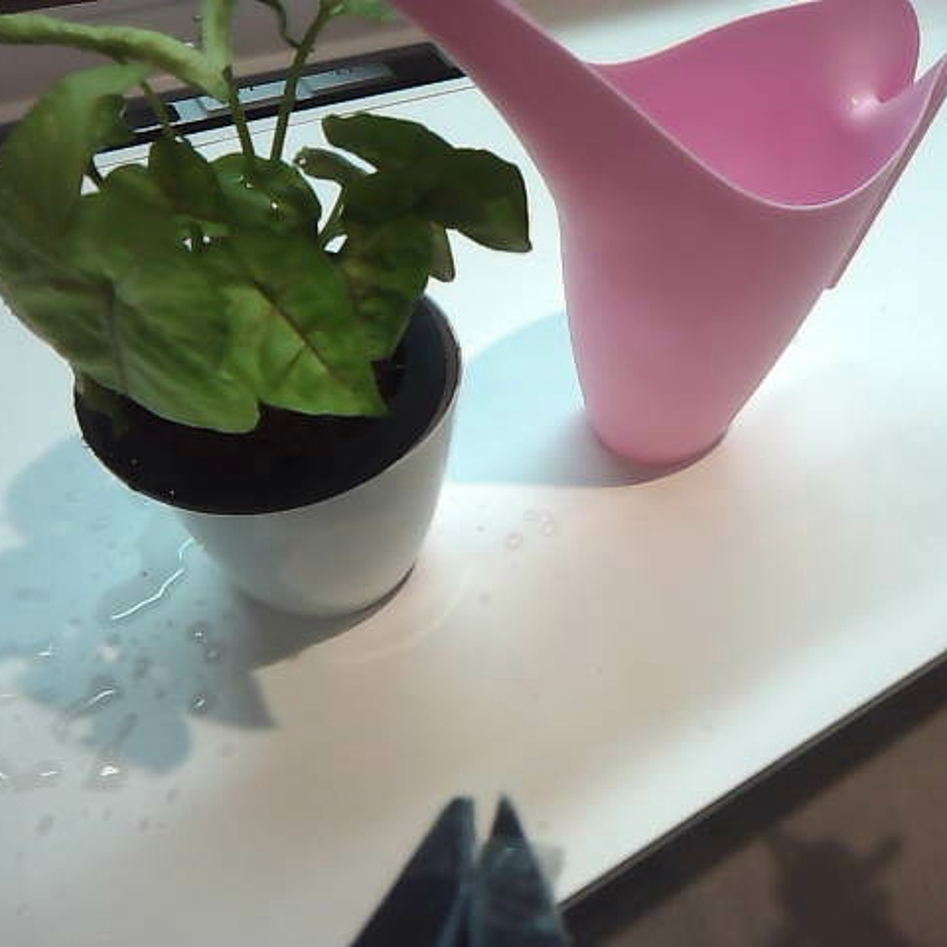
Operator: If one sentence says the potted plant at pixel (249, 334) is not left of centre and another says the potted plant is not right of centre, which sentence is correct, the second or the first?
Robot: the second
Operator: Which side of the frame, right or left, is free of the potted plant?
Robot: right
